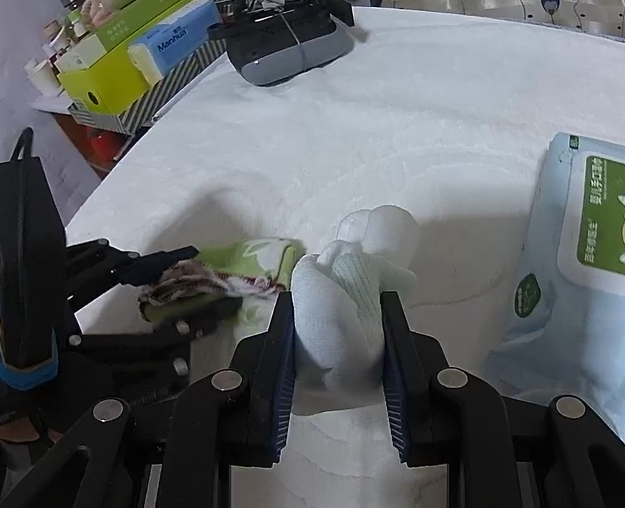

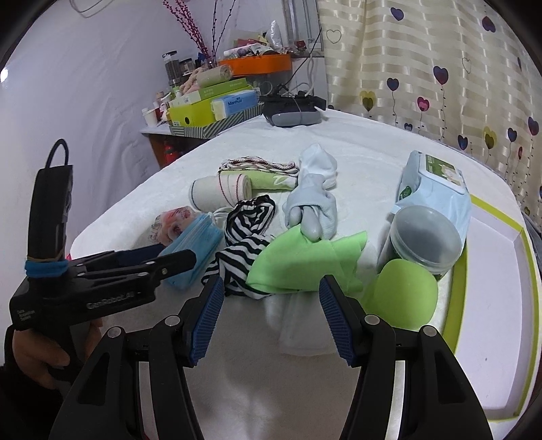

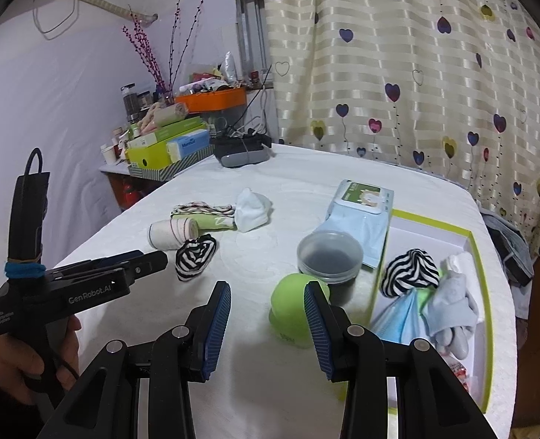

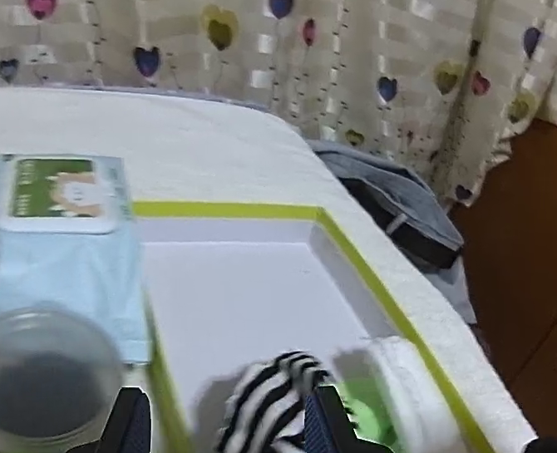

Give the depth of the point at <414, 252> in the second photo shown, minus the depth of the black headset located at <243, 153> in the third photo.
-44.3 centimeters
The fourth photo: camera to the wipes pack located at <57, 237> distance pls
About 22.9 centimeters
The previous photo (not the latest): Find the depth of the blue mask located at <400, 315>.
About 17.8 centimeters
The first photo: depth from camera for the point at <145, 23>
About 48.2 centimeters
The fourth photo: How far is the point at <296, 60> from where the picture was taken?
About 85.1 centimeters
